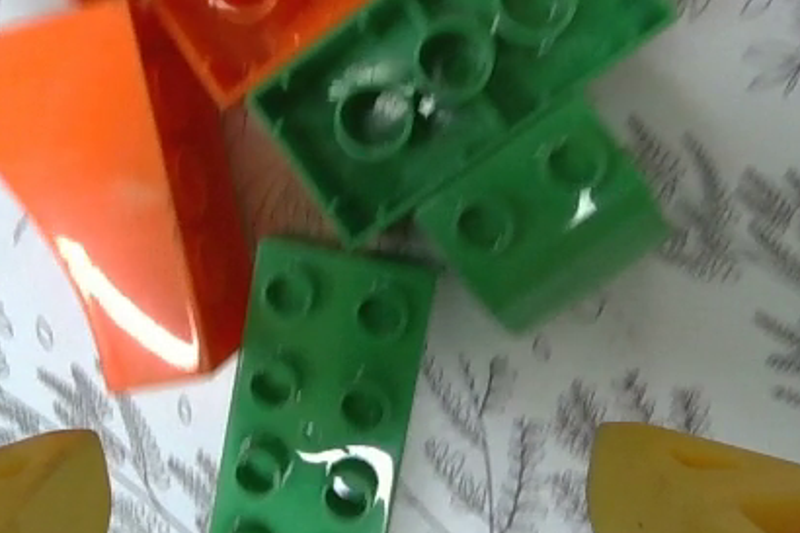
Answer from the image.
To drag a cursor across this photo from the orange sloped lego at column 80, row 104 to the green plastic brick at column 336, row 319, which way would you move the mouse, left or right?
right
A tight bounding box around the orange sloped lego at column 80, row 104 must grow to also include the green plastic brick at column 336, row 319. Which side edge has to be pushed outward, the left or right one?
right
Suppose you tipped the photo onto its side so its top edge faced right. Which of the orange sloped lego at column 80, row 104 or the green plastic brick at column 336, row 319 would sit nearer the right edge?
the orange sloped lego
